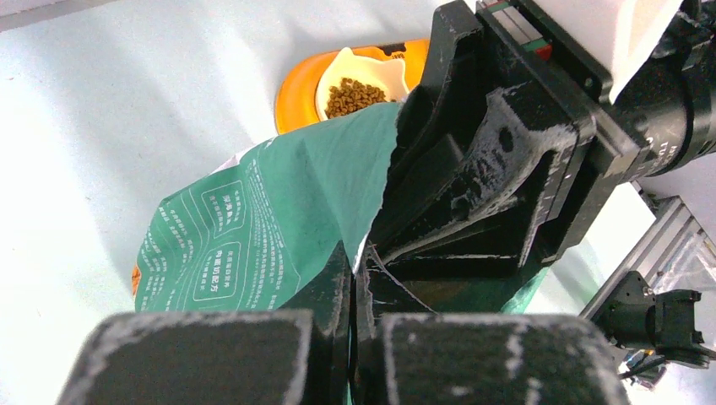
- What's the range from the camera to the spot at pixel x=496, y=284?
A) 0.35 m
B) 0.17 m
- B
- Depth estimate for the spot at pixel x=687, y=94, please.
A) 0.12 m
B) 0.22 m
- A
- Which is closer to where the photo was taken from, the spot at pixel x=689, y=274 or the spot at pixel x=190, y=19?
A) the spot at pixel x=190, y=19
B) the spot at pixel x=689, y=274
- A
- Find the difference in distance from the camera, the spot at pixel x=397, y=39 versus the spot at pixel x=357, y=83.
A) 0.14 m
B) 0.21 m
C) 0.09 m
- C
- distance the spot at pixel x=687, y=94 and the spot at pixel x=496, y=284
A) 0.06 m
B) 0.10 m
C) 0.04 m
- B
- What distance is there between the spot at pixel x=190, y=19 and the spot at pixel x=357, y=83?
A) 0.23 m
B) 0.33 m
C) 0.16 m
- A
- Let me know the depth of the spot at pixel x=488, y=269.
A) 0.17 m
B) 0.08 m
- A
